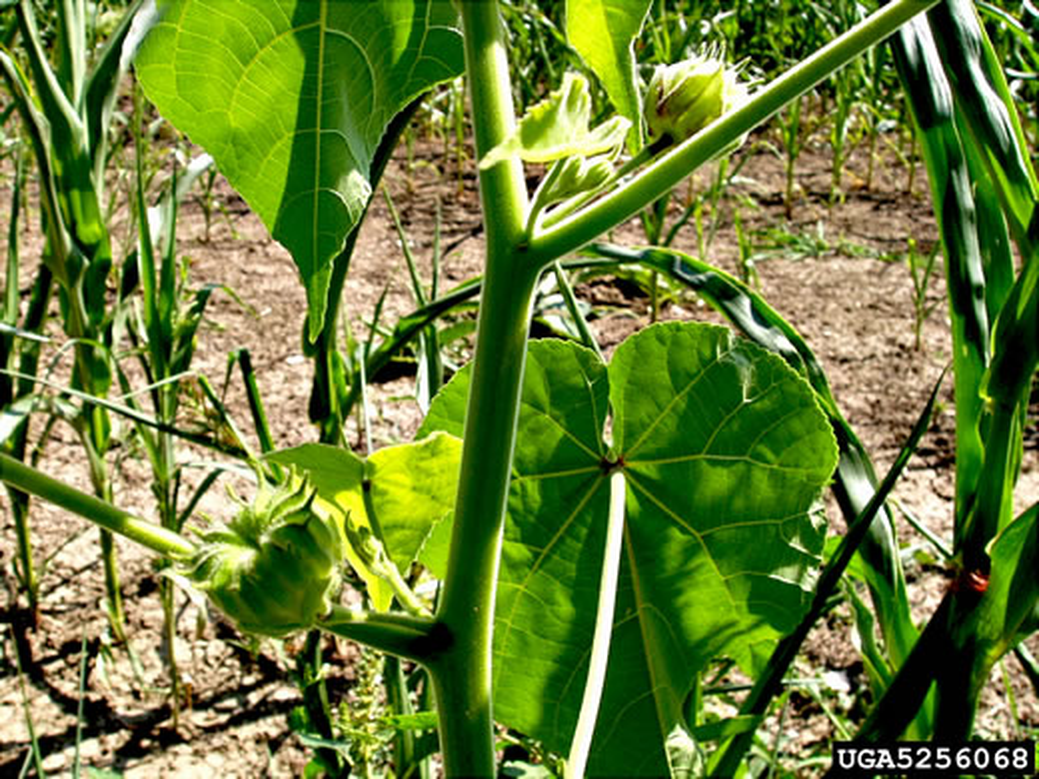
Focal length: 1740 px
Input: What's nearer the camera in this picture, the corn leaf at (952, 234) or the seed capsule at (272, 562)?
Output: the seed capsule
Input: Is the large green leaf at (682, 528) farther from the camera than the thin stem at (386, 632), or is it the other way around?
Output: the large green leaf
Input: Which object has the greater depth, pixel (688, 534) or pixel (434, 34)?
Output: pixel (688, 534)
